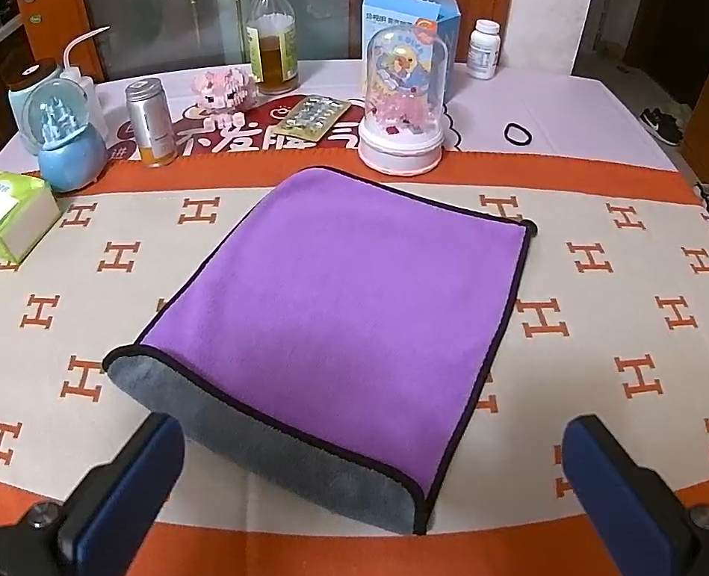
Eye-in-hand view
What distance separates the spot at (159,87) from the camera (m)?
Around 0.484 metres.
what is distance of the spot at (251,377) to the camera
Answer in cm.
I'd estimate 36.7 centimetres.
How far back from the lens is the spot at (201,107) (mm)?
Roughly 645 millimetres.
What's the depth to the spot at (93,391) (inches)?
Depth: 14.0 inches.
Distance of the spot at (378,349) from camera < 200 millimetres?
No
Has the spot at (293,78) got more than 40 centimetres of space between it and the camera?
Yes
